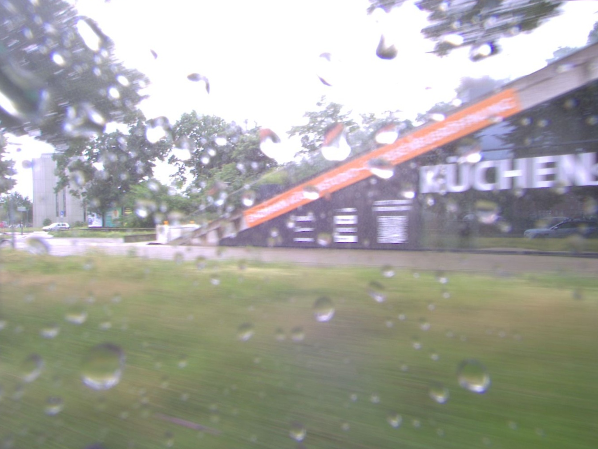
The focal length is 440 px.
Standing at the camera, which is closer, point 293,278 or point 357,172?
point 293,278

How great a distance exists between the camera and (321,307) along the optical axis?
6.04 m

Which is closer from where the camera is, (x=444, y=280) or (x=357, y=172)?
(x=444, y=280)

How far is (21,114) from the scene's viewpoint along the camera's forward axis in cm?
615

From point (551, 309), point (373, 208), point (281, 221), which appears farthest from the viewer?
point (281, 221)

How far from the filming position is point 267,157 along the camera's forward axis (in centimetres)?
5523

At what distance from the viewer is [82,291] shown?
7086 mm

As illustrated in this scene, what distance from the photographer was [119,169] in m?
57.3

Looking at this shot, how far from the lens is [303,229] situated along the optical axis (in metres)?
18.9

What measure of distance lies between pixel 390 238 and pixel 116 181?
48.6 metres

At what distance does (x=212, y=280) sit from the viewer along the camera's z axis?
8.31m

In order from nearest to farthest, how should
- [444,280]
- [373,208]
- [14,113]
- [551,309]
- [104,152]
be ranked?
[551,309] → [14,113] → [444,280] → [373,208] → [104,152]

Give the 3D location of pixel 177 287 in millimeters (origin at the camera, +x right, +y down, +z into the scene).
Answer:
(-2120, 1061, 7581)

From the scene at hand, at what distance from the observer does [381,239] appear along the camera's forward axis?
16.9m

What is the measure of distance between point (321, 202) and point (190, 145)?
2506 inches

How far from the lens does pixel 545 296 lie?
620 cm

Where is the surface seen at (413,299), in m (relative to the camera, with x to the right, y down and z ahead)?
(1.73, 1.09, 6.60)

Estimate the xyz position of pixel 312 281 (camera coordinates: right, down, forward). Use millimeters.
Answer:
(263, 1061, 8469)

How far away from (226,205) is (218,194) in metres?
2.84

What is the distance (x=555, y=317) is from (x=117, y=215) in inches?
2345

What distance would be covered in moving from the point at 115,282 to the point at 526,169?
1251 cm

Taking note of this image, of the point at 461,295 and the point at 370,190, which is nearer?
the point at 461,295

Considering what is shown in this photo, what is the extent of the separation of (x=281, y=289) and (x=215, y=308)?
67.8 inches
